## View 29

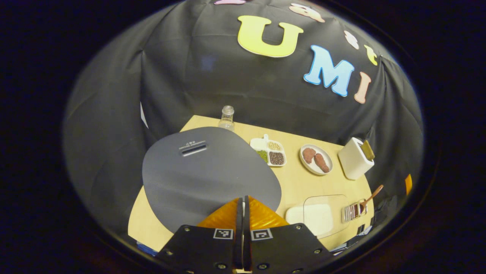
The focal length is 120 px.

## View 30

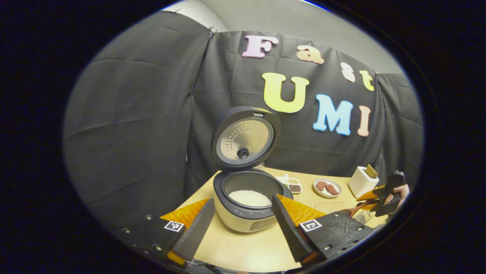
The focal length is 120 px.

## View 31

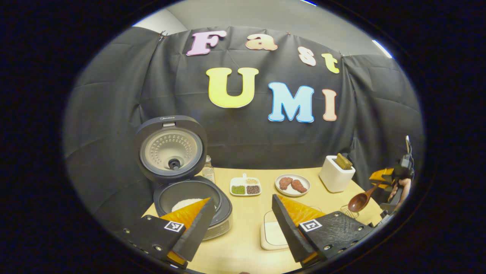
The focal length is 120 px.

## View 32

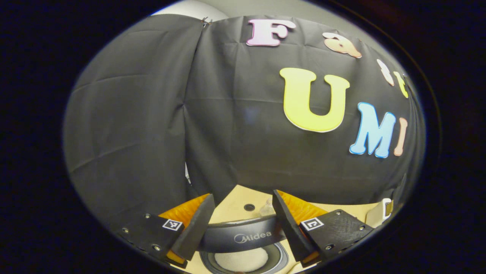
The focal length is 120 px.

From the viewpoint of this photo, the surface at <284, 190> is 24.6 inches away.
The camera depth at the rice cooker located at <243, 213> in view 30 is 10.3 inches.
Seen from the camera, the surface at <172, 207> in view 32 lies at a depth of 24.1 inches.
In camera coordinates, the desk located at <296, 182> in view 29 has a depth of 17.3 inches.
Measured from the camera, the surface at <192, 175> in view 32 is 31.5 inches away.
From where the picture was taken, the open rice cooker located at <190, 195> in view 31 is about 15.8 inches away.
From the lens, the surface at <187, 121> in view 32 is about 26.1 inches away.
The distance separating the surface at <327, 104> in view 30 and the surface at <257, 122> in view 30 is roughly 28.9 inches.
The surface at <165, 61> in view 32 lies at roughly 16.6 inches from the camera.
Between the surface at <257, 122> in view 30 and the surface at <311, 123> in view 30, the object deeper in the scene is the surface at <311, 123> in view 30.
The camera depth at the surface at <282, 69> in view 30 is 29.2 inches.
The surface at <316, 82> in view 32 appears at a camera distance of 16.7 inches.
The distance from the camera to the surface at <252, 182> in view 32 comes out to 26.6 inches.
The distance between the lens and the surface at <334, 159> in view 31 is 24.8 inches.
